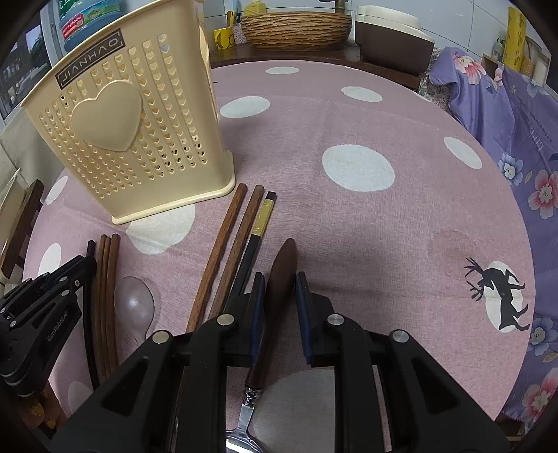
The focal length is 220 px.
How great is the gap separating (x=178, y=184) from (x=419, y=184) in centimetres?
21.3

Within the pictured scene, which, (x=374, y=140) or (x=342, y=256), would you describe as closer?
(x=342, y=256)

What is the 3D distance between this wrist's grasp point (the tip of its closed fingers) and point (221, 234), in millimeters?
55

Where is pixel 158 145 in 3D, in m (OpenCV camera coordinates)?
(-0.081, -0.053, 0.121)

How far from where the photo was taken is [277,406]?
8.8cm

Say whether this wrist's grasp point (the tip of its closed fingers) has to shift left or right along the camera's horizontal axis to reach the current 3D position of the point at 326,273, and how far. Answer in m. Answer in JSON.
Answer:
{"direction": "right", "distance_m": 0.029}

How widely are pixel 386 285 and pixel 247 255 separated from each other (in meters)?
0.093

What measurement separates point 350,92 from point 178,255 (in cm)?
33.8

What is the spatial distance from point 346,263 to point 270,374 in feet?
0.277

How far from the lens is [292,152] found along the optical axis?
199 millimetres

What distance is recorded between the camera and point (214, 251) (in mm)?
140

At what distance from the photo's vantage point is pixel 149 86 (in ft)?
0.278

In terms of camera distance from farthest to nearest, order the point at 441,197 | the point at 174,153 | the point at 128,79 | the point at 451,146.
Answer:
the point at 451,146
the point at 441,197
the point at 174,153
the point at 128,79

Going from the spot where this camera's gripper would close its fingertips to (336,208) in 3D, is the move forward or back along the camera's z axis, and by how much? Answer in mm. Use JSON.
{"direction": "forward", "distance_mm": 32}

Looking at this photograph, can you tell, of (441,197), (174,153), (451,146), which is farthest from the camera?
(451,146)

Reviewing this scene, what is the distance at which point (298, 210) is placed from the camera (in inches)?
6.30

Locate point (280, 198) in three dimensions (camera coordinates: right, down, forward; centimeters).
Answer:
(0.1, -2.0, 16.8)

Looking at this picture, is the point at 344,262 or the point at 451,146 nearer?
the point at 344,262

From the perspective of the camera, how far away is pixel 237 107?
267 millimetres

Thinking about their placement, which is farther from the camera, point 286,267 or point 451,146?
point 451,146

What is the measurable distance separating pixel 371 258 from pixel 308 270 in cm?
4.5

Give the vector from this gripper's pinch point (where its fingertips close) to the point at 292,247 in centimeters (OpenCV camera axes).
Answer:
(0.7, -2.2, 0.9)

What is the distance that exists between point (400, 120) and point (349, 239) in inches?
8.55

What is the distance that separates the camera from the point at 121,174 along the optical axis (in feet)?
0.422

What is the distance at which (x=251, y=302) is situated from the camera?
0.088 metres

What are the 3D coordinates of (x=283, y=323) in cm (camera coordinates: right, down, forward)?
(0.2, 5.8, 11.6)

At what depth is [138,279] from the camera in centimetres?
12.2
